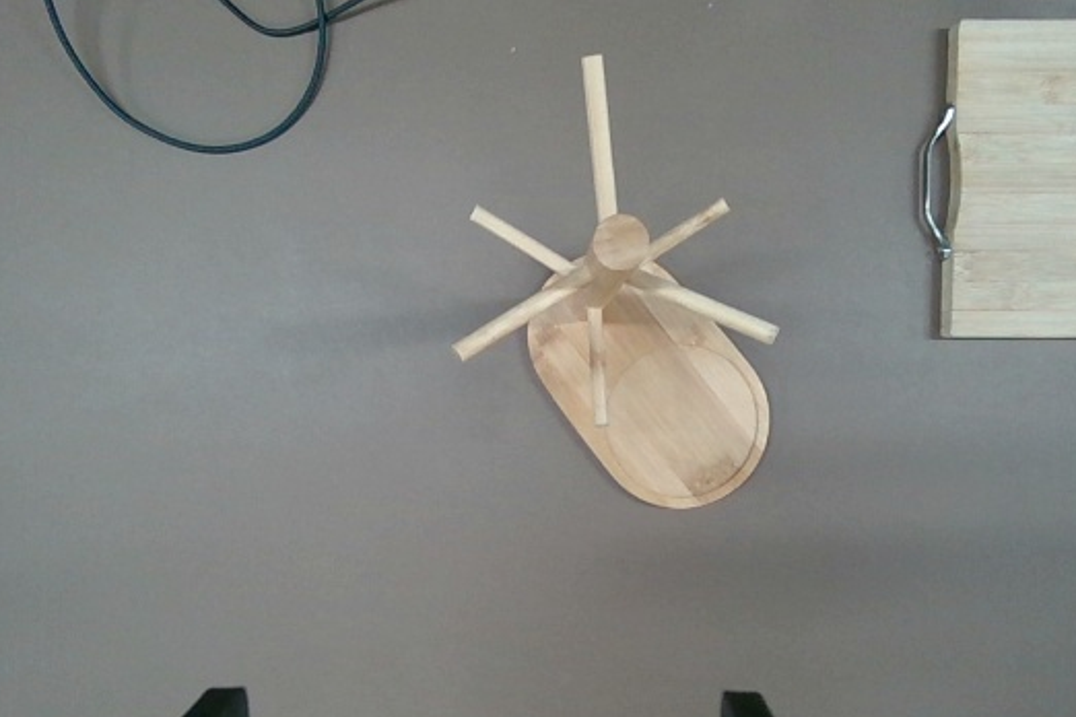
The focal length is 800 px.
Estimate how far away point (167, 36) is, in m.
0.62
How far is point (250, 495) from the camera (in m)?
0.64
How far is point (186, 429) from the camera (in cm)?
63.7
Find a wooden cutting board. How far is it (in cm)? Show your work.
Pixel: (1029, 272)
Opposite edges: (1064, 21), (1064, 336)
Size in the image = 336 - 21 = 315 px
True size ≈ 23.7 cm
Distance = focal length · true size / size in the image = 800 · 23.7 / 315 = 60.2 cm
